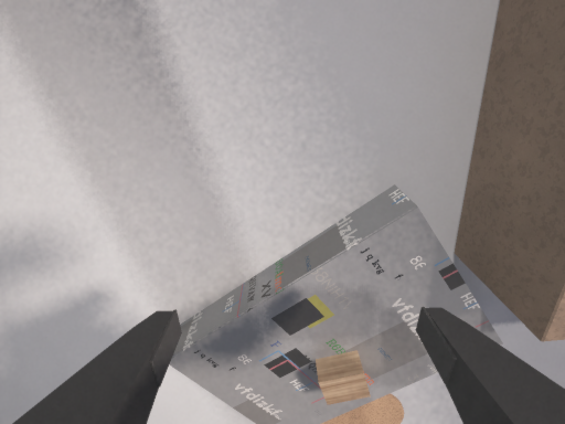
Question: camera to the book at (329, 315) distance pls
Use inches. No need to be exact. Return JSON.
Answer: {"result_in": 8}

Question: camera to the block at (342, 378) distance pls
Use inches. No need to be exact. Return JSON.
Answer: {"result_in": 8}

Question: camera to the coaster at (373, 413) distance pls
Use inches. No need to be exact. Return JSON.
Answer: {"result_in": 12}

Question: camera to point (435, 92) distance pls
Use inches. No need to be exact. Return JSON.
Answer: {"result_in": 7}

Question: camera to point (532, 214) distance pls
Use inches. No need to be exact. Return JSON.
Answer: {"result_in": 6}

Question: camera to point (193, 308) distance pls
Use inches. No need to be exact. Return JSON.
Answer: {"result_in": 10}

